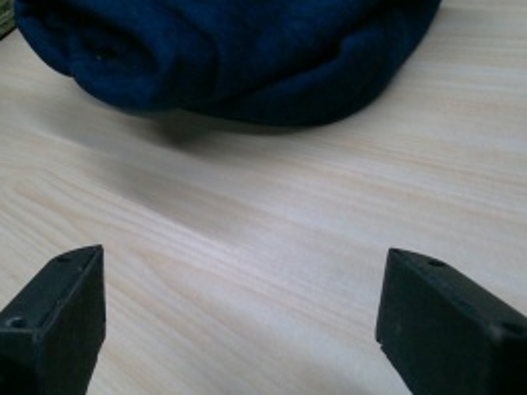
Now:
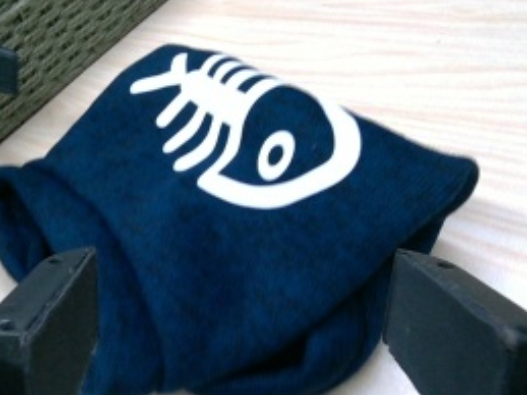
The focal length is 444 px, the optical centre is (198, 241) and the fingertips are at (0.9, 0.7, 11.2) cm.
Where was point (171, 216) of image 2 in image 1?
out of view
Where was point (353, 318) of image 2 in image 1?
[379, 29]
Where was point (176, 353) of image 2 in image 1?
[228, 44]
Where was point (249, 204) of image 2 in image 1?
out of view
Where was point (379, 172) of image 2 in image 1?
out of view
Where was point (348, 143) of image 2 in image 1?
out of view
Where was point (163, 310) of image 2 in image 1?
[214, 18]
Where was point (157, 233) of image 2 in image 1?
out of view
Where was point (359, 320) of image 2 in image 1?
[384, 32]
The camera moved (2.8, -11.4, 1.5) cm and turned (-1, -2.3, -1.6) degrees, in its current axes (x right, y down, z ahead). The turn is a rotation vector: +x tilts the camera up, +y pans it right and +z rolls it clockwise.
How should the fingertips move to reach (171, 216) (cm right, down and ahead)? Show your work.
In image 1: out of view, so can't triangulate
Depth ≈ 18.1 cm
Right of the camera = (x - centre x) × depth / focal length = (171 - 198) × 18.1 / 444 = -1.1 cm
Down from the camera = (y - centre y) × depth / focal length = (216 - 241) × 18.1 / 444 = -1.0 cm
From the fingertips = (right, down, depth) - fingertips = (-1.1, -1.0, 18.1) - (0.9, 0.7, 11.2) = (-2.0, -1.7, 6.9) cm
Would closing now pinch that exact spot? no
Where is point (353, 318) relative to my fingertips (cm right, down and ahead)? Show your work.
In image 1: (379, 29)
Lens distortion: small
With the camera's turn undone = (379, 29) rotated by (1, 2.3, 1.6) degrees = (408, 21)
Disparity in y = 21 - 318 = -297 px
Pixels from centre = 21 - 241 = -220 px
Depth = (focal length × move down - pixels from centre × move ahead) / disparity = (444 × (-11.4) - (-220) × 1.5) / (-297) = (-5061.6 - (-330)) / (-297) = -4731.6 / (-297) = 15.9 cm
Right of the camera = (x - centre x) × depth / focal length = (353 - 198) × 15.9 / 444 = 5.6 cm
Down from the camera = (y - centre y) × depth / focal length = (318 - 241) × 15.9 / 444 = 2.8 cm
From the fingertips = (right, down, depth) - fingertips = (5.6, 2.8, 15.9) - (0.9, 0.7, 11.2) = (4.7, 2.1, 4.7) cm
Would closing now pinch that exact spot? no
